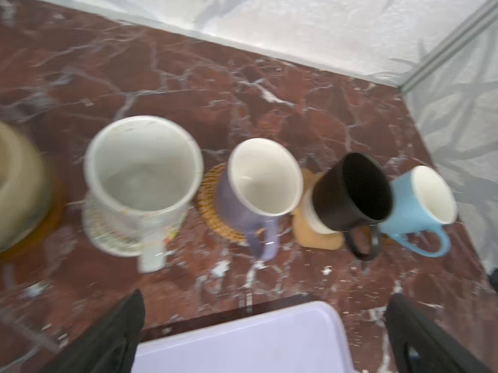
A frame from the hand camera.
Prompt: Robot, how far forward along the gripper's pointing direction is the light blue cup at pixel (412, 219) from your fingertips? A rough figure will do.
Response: Approximately 9 inches

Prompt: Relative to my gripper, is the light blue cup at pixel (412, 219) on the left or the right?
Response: Right

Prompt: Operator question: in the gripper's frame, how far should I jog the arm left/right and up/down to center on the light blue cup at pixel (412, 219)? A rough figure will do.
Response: 9 inches right, 6 inches down

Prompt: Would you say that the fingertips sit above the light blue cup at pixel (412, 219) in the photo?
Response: No

